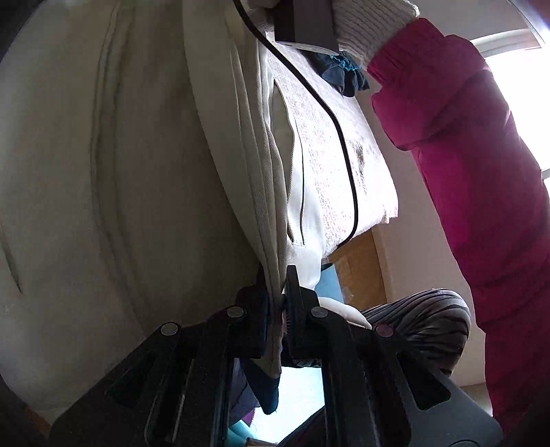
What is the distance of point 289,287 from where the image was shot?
9.5 cm

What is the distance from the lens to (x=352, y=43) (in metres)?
0.094

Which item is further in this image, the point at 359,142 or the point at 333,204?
the point at 359,142

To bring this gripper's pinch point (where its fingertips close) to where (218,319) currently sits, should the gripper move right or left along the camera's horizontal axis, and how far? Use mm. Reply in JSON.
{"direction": "left", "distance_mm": 21}

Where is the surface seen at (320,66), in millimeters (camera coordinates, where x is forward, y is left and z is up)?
(387, -102, 347)

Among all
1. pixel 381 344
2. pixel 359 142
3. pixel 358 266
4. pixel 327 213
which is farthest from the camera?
pixel 358 266

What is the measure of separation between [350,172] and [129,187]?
0.310m

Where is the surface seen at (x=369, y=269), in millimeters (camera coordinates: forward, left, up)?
(1033, -498, -271)

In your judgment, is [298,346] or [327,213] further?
[327,213]

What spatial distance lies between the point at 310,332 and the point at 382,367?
3.1 cm

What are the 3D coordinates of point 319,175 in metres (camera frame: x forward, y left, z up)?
(0.248, -0.053, 0.051)

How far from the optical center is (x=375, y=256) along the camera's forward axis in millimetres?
1123

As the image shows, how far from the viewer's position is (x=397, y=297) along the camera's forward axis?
1.049 m

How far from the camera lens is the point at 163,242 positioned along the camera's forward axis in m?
0.106

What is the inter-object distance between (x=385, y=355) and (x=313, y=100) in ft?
1.163

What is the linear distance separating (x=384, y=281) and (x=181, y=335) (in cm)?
128.1

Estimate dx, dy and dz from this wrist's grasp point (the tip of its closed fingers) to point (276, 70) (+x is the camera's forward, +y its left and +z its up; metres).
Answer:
(0.124, -0.001, 0.250)

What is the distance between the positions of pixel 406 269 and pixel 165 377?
125.3 centimetres

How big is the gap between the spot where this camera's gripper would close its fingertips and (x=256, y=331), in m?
0.063

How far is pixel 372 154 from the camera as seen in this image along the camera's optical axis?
48.7 centimetres

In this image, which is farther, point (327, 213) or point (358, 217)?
point (358, 217)

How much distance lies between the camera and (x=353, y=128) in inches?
16.83

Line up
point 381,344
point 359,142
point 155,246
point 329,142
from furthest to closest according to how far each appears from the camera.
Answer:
1. point 359,142
2. point 329,142
3. point 155,246
4. point 381,344

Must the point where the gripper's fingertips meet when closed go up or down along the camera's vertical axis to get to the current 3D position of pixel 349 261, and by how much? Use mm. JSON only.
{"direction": "down", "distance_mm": 162}

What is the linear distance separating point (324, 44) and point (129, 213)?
15.2 centimetres

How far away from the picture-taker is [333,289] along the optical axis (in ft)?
2.223

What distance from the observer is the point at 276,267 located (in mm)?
104
